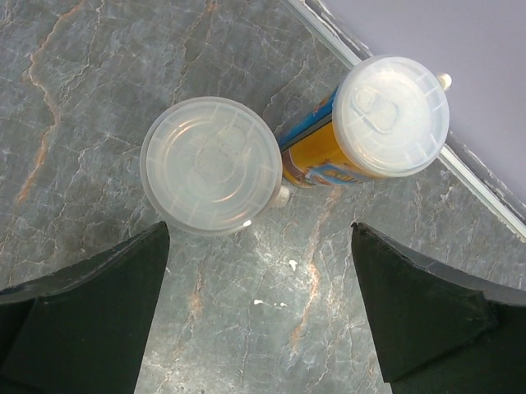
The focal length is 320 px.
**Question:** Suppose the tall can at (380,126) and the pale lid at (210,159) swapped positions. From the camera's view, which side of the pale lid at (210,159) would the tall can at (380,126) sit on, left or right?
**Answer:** left

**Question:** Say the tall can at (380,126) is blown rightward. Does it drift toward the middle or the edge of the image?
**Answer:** the edge

